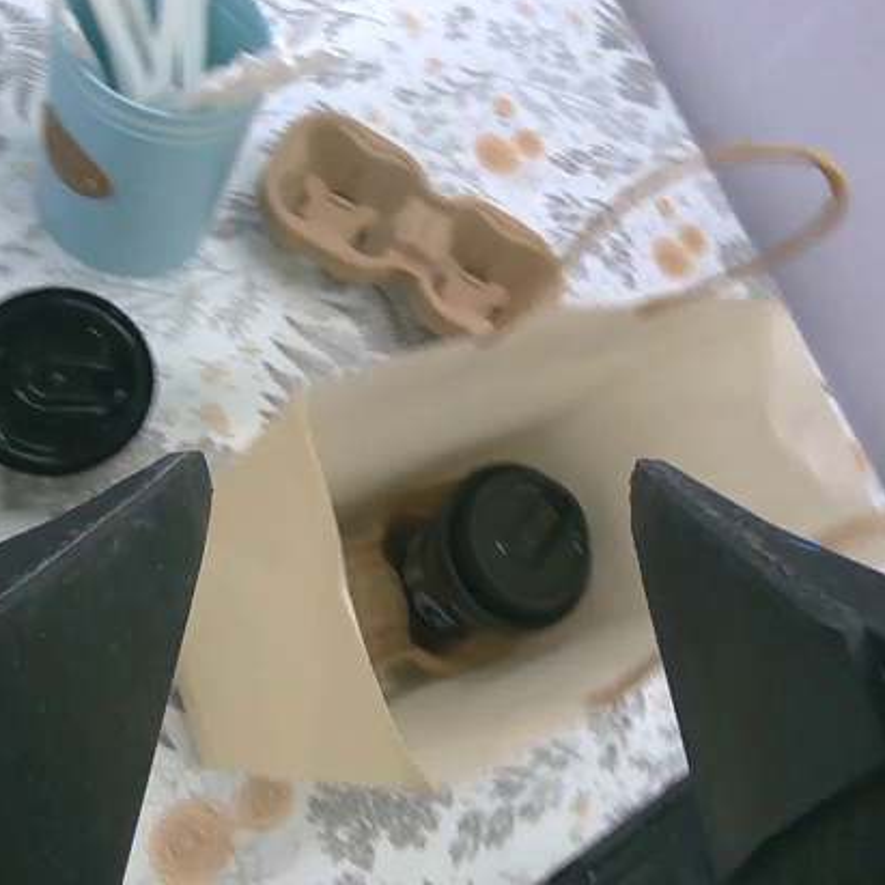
If the frame were rotated by two half-turns, where would the black lid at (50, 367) sit relative to the takeout coffee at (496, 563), right or left?
Options: right | left
Answer:
left
Suppose the lens faces north horizontally: is the black lid more to the east or west of the image centre?
Options: west | east
Answer:
west
If y grows downward from the top of the photo, does the takeout coffee have a bigger y than the black lid?
Options: yes | no
Answer:
yes
If the cup started tipping sideways toward the takeout coffee, which side of the cup, left or right as the camera sees it, would need a brace?
Options: right | left
Answer:
right
For someone looking through this camera's viewfinder, is the cup on their right or left?
Options: left | right
Answer:
left
